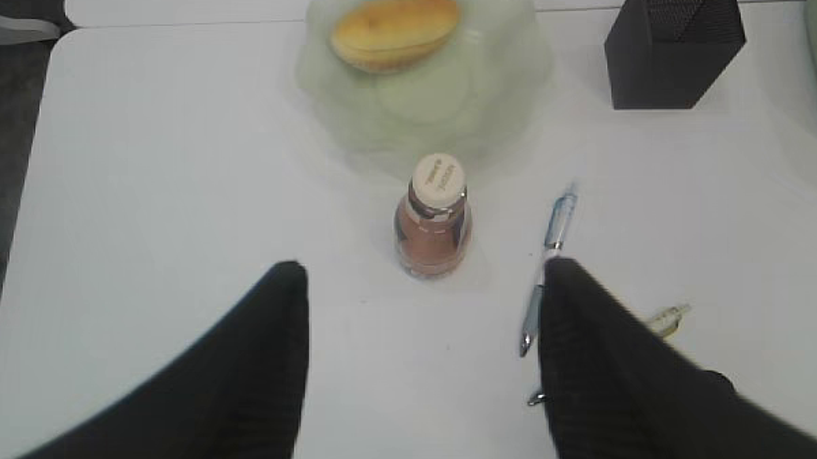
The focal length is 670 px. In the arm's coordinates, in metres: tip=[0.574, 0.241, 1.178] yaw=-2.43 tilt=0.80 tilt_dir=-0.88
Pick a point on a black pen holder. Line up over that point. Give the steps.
Black pen holder: at (667, 48)
Spot straight below the gripper: (402, 413)
Error right in the image ≈ 0.195 m
Error up in the image ≈ 0.254 m
Image right, in the arm's axes = (cos(yaw), sin(yaw)) = (cos(-2.43), sin(-2.43)) = (-0.757, -0.653)
Image up, in the arm's axes = (-sin(yaw), cos(yaw)) = (0.653, -0.757)
Move = error right × image right + error up × image up = 0.195 × (-0.757, -0.653) + 0.254 × (0.653, -0.757) = (0.018, -0.320) m
Goal = tip + move = (0.574, 0.241) + (0.018, -0.320) = (0.592, -0.079) m
Distance to move = √(0.018² + (-0.320)²) = 0.321 m
Lined up already (within 0.02 m)? 0.321 ≥ 0.02, so no
